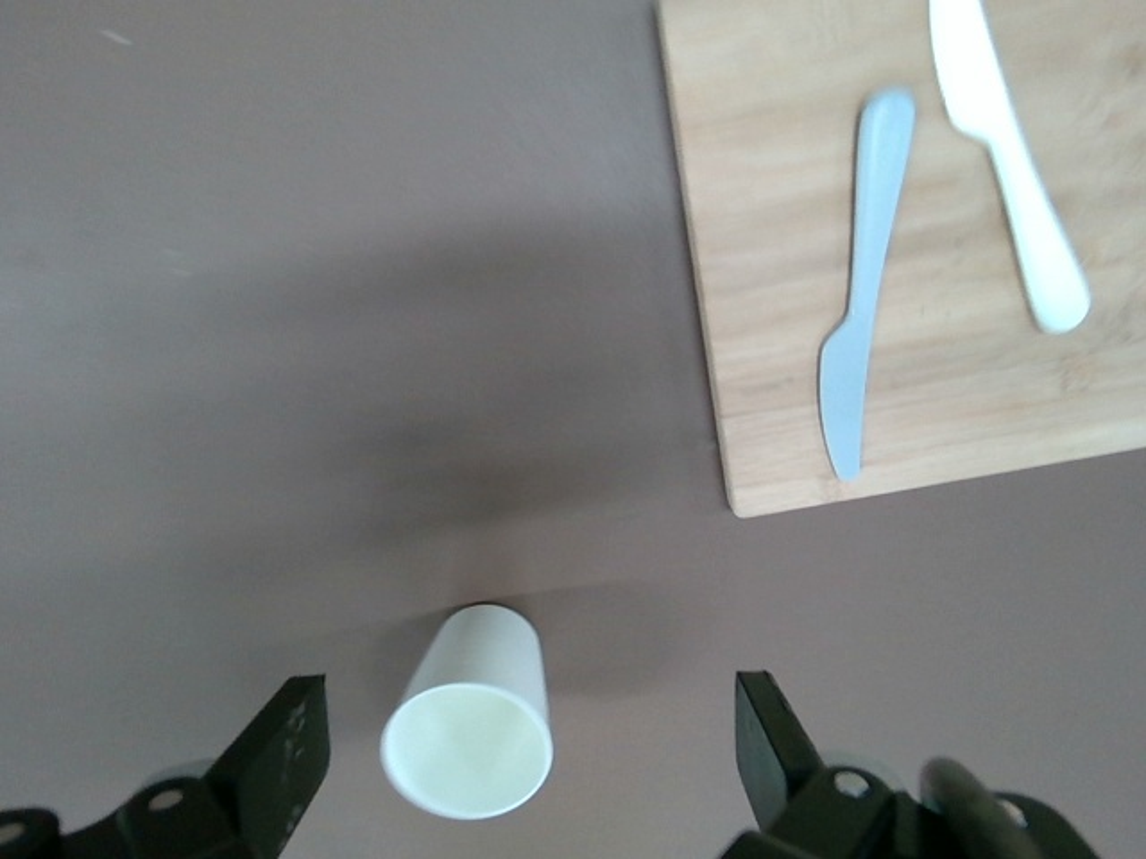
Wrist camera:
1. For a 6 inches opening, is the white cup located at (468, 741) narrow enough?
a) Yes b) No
a)
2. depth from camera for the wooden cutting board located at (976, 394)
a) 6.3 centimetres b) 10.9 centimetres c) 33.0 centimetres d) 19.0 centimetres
c)
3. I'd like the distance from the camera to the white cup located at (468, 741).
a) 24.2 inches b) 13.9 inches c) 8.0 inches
b)
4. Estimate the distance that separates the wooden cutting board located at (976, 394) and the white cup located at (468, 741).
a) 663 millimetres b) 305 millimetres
b)
